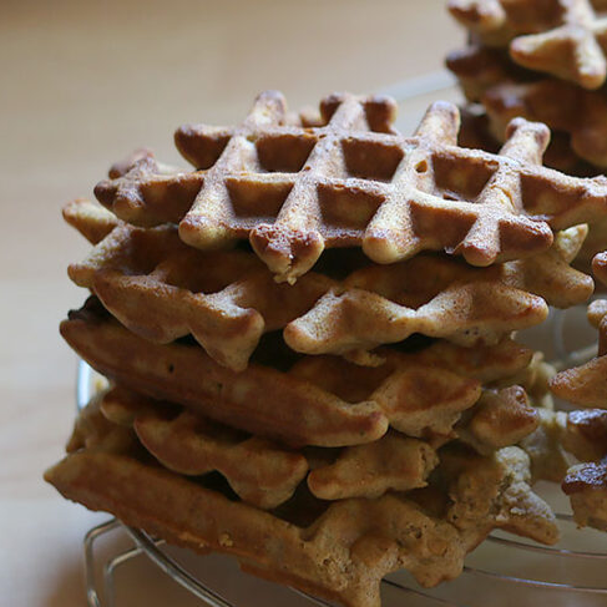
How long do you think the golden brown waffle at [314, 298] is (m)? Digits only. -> 0.113
